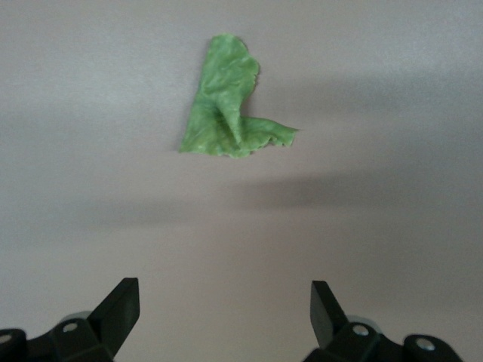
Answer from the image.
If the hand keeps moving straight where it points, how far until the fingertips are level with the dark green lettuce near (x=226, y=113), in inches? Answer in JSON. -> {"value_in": 4.3}
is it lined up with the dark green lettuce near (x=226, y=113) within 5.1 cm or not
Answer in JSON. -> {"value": false}
